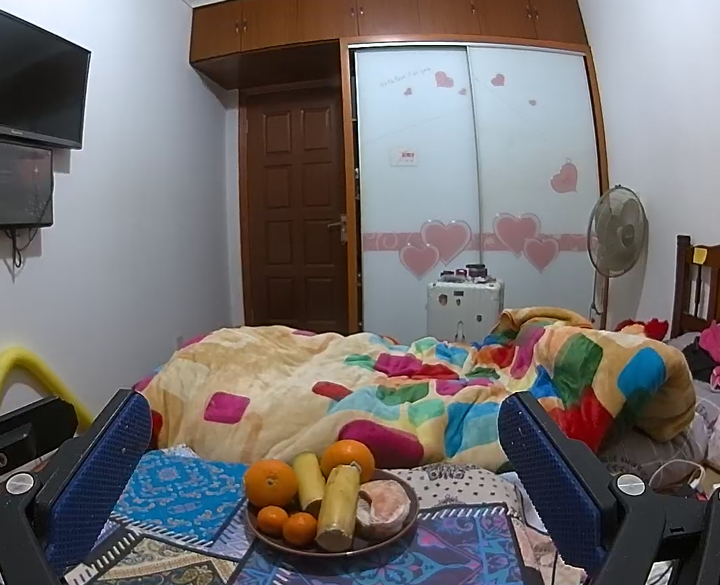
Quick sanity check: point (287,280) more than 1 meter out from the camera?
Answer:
yes
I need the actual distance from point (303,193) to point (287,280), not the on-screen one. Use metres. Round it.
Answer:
0.6
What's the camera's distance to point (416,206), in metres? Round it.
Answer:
2.3
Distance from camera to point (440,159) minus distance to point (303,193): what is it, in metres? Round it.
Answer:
-0.7
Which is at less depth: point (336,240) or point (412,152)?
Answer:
point (412,152)
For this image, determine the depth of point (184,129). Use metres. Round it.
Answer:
2.3
